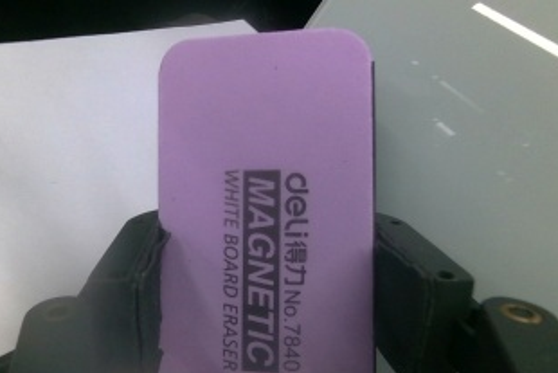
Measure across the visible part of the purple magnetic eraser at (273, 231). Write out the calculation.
Actual size: about 4.3 cm
Opposite edges: (170, 231), (371, 231)
Apparent size = 371 - 170 = 201 px
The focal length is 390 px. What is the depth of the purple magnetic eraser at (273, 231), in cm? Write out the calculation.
Depth = focal length * actual size / apparent size = 390 * 4.3 / 201 = 8.3 cm
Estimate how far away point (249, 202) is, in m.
0.084
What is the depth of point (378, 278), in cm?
8.3
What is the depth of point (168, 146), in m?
0.088
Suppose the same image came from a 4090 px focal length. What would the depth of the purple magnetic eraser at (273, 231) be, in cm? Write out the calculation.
Depth = focal length * actual size / apparent size = 4090 * 4.3 / 201 = 87.5 cm
